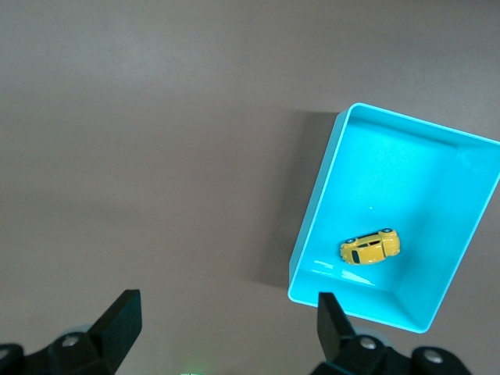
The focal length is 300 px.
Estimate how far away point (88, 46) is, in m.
0.504
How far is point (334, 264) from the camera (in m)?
0.576
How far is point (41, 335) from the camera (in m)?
0.634
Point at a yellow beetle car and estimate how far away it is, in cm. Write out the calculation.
Pixel: (369, 249)
Endpoints: (342, 257), (398, 240)
Apparent size = √((398 − 342)² + (257 − 240)²) = 59 px
Physical size ≈ 10.2 cm
Depth = focal length × physical size ÷ apparent size = 300 × 10.2 ÷ 59 = 51.9 cm
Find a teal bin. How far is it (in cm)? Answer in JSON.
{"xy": [405, 173], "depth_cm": 53.2}
